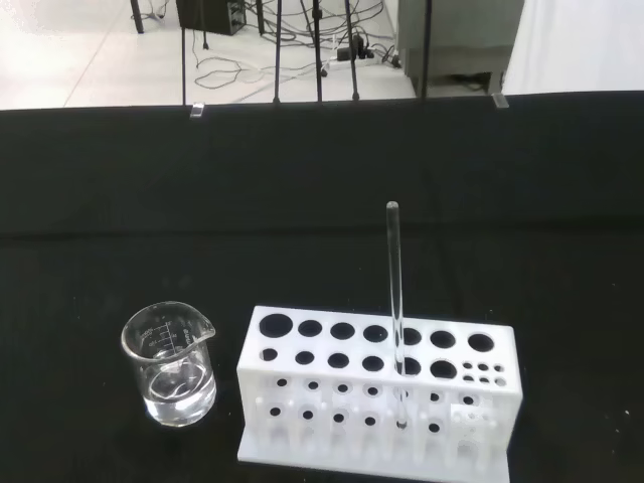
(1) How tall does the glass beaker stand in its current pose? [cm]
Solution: approx. 9.6 centimeters
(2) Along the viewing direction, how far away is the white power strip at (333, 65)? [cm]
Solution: approx. 274.1 centimeters
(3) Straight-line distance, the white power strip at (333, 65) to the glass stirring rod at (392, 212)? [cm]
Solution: approx. 246.1 centimeters
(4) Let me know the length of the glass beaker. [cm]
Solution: approx. 11.3 centimeters
